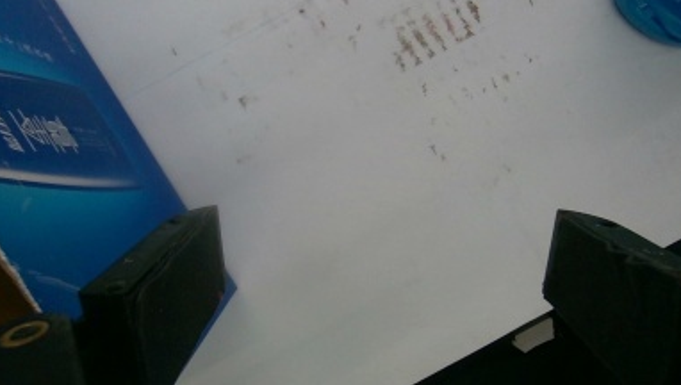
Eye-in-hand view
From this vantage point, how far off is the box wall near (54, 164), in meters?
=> From the lens, the box wall near (54, 164) is about 0.169 meters away.
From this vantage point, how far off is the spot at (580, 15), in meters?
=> From the lens, the spot at (580, 15) is about 0.289 meters away.
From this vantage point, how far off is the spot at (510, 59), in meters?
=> From the lens, the spot at (510, 59) is about 0.289 meters away.
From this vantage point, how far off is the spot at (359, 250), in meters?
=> From the lens, the spot at (359, 250) is about 0.297 meters away.
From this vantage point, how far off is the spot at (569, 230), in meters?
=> From the lens, the spot at (569, 230) is about 0.085 meters away.
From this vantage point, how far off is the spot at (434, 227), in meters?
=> From the lens, the spot at (434, 227) is about 0.298 meters away.
